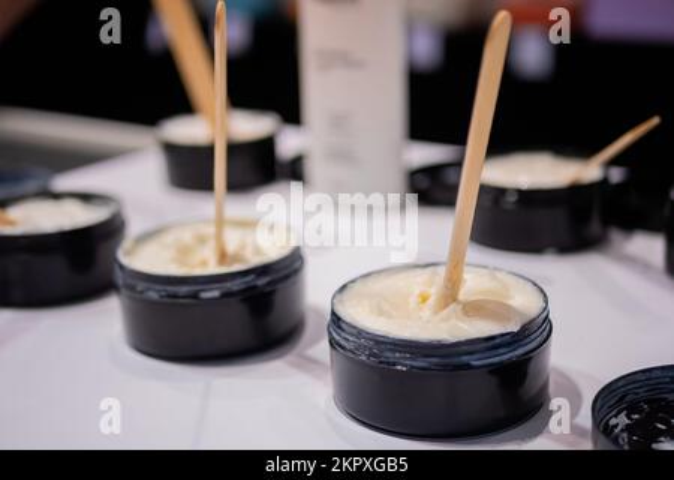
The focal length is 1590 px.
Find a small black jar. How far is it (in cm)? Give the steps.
Pixel: (439, 377)
Edges: (334, 377), (547, 380)
Span in pixels = √((547 − 334)² + (380 − 377)²) = 213 px
True span ≈ 8.0 cm
Depth = focal length × true span / span in pixels = 1590 × 8.0 / 213 = 59.7 cm
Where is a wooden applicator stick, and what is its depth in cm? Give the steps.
Pixel: (475, 155)
Edges: (445, 308), (502, 11)
Span in pixels = √((502 − 445)² + (308 − 11)²) = 302 px
True span ≈ 11.1 cm
Depth = focal length × true span / span in pixels = 1590 × 11.1 / 302 = 58.4 cm
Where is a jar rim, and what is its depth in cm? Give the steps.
Pixel: (439, 347)
Edges: (330, 338), (550, 335)
Span in pixels = √((550 − 330)² + (338 − 335)²) = 220 px
True span ≈ 8.2 cm
Depth = focal length × true span / span in pixels = 1590 × 8.2 / 220 = 59.3 cm
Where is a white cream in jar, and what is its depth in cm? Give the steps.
Pixel: (421, 314)
Edges: (334, 305), (544, 303)
Span in pixels = √((544 − 334)² + (305 − 303)²) = 210 px
True span ≈ 8.2 cm
Depth = focal length × true span / span in pixels = 1590 × 8.2 / 210 = 62.1 cm
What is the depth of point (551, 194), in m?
0.769
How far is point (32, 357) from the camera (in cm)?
70.0
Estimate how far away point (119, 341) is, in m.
0.714
